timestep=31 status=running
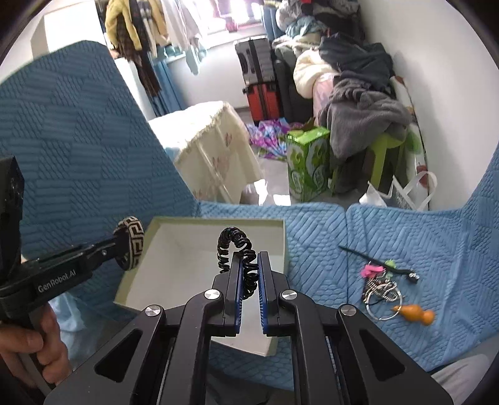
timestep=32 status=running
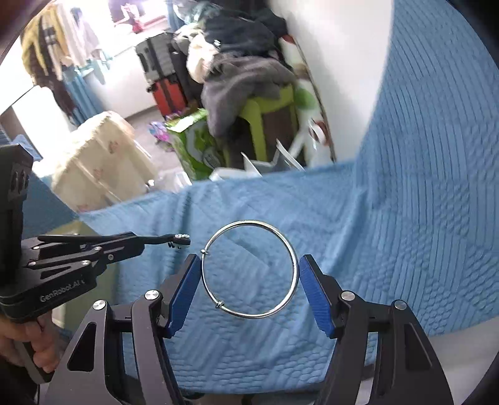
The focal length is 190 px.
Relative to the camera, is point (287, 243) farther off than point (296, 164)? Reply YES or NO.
NO

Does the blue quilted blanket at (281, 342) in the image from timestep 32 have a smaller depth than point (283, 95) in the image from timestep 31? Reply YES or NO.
YES

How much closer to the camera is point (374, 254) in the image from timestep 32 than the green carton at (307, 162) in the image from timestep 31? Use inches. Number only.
21.3

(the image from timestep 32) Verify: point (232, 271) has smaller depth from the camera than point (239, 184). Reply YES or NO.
YES

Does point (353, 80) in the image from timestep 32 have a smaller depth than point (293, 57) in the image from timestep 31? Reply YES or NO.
YES

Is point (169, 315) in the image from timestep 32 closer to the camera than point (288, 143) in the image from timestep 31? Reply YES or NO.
YES

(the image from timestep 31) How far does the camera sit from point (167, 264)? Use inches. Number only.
14.1

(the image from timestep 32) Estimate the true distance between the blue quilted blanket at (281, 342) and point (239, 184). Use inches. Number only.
10.8

